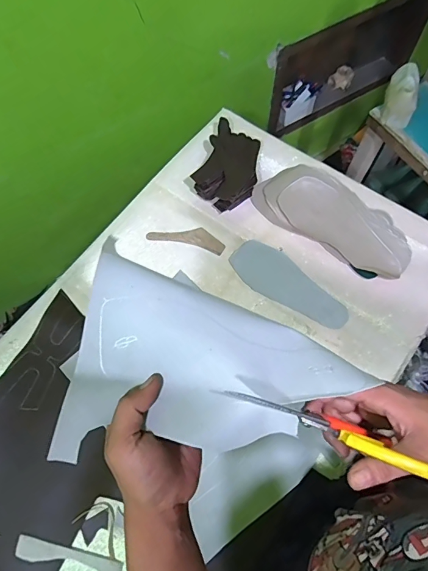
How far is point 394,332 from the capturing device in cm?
72.9

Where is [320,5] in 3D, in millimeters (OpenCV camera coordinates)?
(283, -746, 1102)

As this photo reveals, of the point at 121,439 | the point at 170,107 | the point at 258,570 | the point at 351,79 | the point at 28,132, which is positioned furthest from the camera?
the point at 351,79

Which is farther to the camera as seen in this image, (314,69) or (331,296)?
(314,69)

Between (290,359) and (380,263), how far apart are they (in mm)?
463

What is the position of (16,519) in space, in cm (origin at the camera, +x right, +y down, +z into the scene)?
(-29.6, 35.1, 62.1)

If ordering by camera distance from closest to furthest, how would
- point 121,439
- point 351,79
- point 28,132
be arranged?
point 121,439 < point 28,132 < point 351,79

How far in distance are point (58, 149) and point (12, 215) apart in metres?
0.22

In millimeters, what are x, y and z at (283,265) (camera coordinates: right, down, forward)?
(131, -38, 775)

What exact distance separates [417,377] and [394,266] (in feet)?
1.96

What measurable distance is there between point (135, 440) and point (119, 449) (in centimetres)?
1.4

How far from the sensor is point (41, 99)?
0.93 metres

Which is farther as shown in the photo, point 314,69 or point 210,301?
point 314,69

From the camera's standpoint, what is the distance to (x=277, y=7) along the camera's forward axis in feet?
3.45

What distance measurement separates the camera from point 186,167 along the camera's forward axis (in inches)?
33.99

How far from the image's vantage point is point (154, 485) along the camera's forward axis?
1.033ft

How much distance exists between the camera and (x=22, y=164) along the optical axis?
100.7 cm

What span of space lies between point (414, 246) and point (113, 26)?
752 millimetres

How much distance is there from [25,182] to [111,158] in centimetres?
23.2

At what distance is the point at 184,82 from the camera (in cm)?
103.4

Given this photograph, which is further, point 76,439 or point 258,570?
point 258,570

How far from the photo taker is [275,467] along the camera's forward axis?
0.64 meters

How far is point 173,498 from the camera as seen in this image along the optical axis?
33.1 cm
